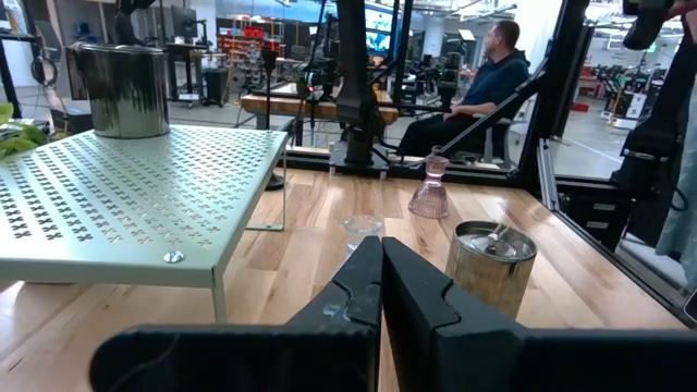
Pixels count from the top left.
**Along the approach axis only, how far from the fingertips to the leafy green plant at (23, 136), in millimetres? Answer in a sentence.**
The forward offset of the leafy green plant at (23, 136) from the gripper's fingertips along the gripper's pointing direction is 242 millimetres.

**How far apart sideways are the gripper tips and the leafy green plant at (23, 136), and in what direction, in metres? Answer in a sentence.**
The TCP must translate sideways to align with the leafy green plant at (23, 136), by 0.329 metres left.

